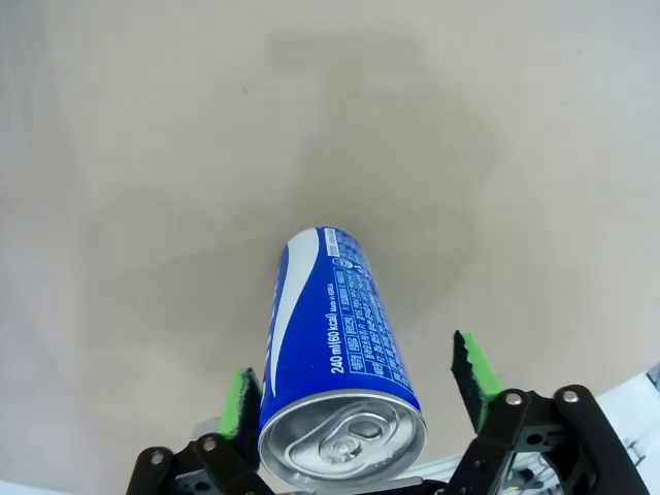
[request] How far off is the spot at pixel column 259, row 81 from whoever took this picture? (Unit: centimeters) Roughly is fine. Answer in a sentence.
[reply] The picture puts the spot at pixel column 259, row 81 at a depth of 18 centimeters.
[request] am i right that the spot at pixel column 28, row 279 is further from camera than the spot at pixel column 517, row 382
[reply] No
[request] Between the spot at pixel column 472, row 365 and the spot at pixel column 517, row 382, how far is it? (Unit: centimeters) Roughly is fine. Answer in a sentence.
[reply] Going straight from the spot at pixel column 517, row 382 to the spot at pixel column 472, row 365 covers 21 centimeters.
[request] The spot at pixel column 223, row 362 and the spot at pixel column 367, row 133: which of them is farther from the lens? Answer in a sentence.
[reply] From the camera's viewpoint, the farther of the spot at pixel column 223, row 362 and the spot at pixel column 367, row 133 is the spot at pixel column 223, row 362.
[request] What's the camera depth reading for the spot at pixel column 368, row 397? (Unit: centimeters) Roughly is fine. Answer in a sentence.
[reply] The spot at pixel column 368, row 397 sits 9 centimeters from the camera.
